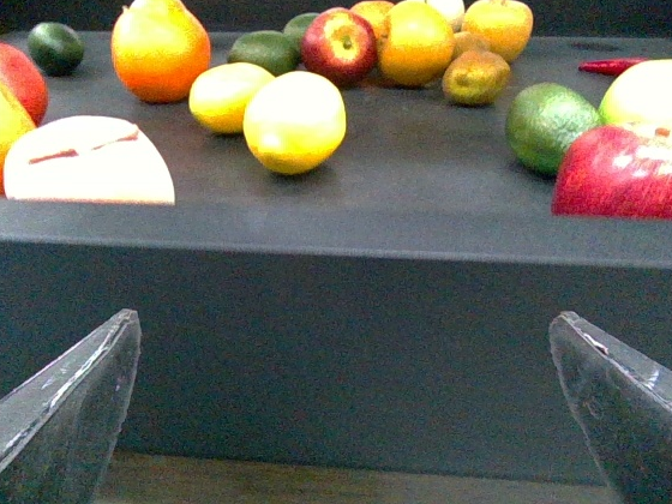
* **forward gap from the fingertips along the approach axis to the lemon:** 237 millimeters
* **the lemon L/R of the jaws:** left
